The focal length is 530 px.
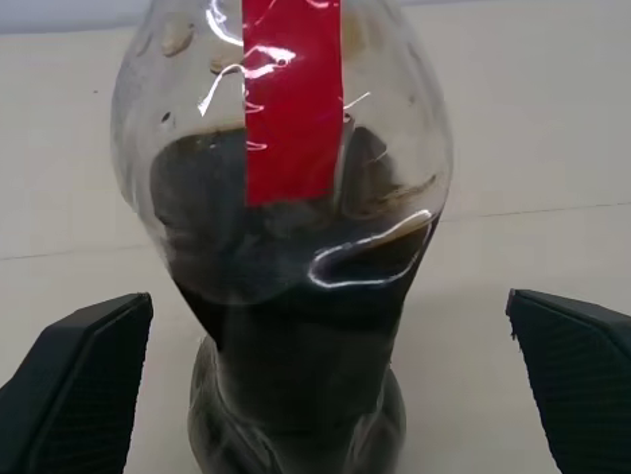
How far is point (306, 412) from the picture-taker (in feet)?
0.307

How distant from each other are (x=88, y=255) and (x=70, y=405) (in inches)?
7.35

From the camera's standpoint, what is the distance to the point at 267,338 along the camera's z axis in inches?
3.21

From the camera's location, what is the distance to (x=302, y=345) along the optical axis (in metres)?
0.082

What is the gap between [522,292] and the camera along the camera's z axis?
0.331ft

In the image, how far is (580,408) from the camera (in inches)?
3.16

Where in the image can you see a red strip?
(291,68)

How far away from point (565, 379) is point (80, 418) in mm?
72

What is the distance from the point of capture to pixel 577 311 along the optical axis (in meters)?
0.085

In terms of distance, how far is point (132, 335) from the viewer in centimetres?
8.8

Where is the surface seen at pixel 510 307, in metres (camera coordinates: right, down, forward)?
(0.037, 0.014, 0.104)

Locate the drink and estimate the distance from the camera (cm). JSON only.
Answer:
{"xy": [296, 377], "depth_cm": 8.7}

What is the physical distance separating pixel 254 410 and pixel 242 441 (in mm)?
23

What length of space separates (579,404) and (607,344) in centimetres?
1.1

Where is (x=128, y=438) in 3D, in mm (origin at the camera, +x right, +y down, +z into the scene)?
(-30, 32, 82)

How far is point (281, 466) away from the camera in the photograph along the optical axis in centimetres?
11.1
